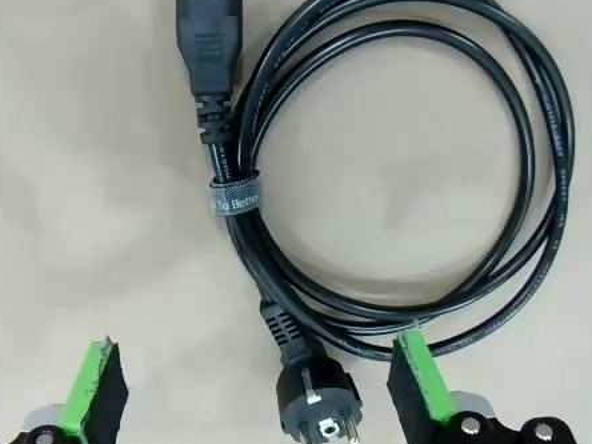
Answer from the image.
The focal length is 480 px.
Input: Can you tell me which is farther away, the point at x=522, y=336 or the point at x=483, y=207?
Output: point at x=522, y=336
Input: I'm wondering how far the point at x=522, y=336 is from the point at x=307, y=422. Report lengths in m. No need to be exact. Just the number.
Output: 0.13
Input: Find the real distance, not the image one, between the point at x=548, y=135 and the point at x=79, y=131. Report lengths in m. No need to be exact. Just the number.
Output: 0.19
Input: distance from camera to the point at x=307, y=422, in m? No need to be exact. Just the number.
Output: 0.19
Input: Depth to the point at x=310, y=384, please. Report lengths in m. No need to be exact. Just the number.
Output: 0.19
Input: What's the depth to the point at x=548, y=135, in m? No need to be exact. Just the number.
Output: 0.19
Input: Need depth of the point at x=79, y=131 from the camera. Report lengths in m. No need to be exact. Just the number.
Output: 0.17
